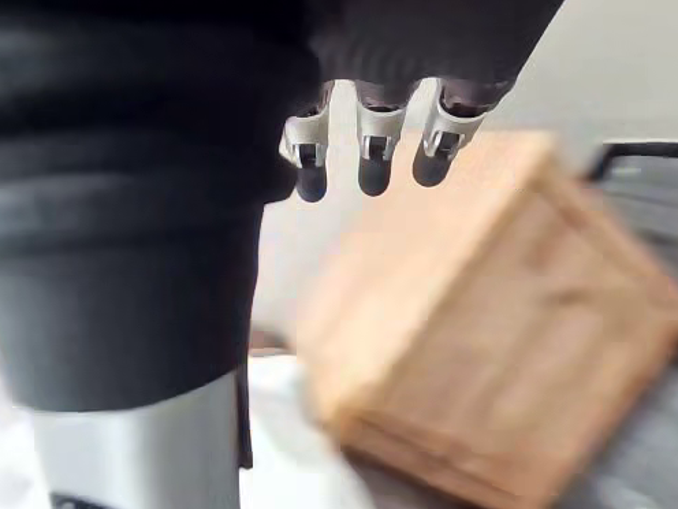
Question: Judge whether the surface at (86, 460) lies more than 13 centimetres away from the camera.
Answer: No.

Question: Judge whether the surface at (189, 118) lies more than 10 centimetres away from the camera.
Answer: No.

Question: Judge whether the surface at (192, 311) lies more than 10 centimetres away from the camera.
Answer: No.

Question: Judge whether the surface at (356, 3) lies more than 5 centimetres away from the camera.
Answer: Yes.

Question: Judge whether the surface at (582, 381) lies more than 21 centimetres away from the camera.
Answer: Yes.

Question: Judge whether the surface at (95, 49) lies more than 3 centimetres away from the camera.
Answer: Yes.

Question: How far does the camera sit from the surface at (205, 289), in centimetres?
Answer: 6.1 centimetres.

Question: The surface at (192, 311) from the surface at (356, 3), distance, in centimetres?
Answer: 5.3 centimetres.

